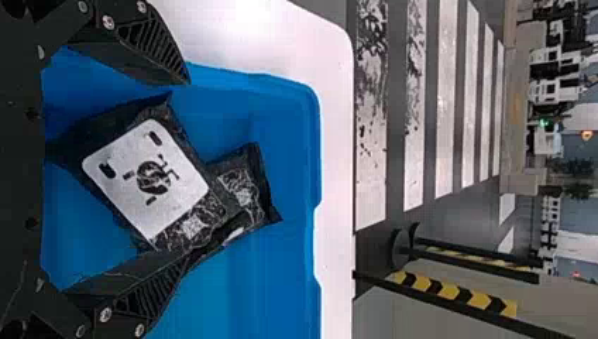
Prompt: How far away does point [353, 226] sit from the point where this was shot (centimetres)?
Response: 194

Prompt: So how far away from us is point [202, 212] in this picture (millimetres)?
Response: 228

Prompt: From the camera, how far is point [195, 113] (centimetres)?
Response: 28

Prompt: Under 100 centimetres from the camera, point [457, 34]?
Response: Nope

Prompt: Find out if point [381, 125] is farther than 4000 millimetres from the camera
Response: Nope

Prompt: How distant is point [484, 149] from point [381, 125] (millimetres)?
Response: 3234

